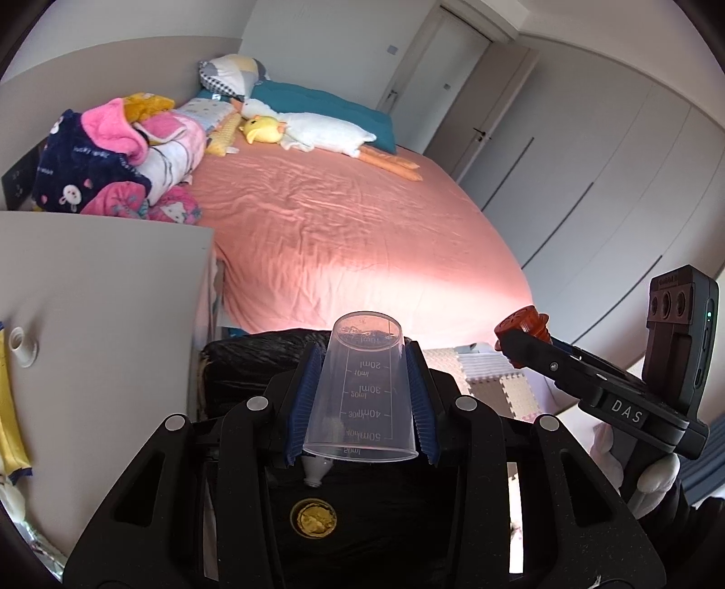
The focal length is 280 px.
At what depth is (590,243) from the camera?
142.0cm

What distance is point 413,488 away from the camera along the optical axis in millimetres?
425

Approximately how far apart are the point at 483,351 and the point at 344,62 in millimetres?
2714

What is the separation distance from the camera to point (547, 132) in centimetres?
164.2

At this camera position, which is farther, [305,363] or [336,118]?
[336,118]

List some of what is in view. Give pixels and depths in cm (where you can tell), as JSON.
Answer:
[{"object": "small white bottle", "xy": [316, 469], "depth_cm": 39.7}, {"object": "orange ribbed cap", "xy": [521, 324], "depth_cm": 15.7}, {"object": "gold disc", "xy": [314, 521], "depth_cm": 33.4}, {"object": "upturned clear measuring cup", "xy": [360, 390]}, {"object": "bedside table", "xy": [100, 290]}, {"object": "black-lined trash bin", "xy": [254, 358], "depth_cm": 33.9}]

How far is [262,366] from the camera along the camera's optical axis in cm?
35.2

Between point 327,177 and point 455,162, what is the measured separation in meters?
1.89

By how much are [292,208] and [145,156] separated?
1.823 feet

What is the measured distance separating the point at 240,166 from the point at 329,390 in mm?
1091

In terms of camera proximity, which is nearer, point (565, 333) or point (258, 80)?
point (258, 80)

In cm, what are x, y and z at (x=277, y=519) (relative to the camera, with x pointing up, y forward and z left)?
(-37.6, 32.4, 14.2)

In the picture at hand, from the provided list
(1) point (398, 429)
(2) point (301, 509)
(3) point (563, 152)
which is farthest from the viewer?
(3) point (563, 152)

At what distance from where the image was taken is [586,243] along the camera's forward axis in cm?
145.1

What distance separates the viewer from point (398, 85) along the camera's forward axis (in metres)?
3.11

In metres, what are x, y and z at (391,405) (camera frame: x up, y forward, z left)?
(-0.040, 0.091, -0.009)

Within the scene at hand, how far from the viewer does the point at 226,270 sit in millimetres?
691

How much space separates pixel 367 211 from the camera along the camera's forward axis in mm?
1088
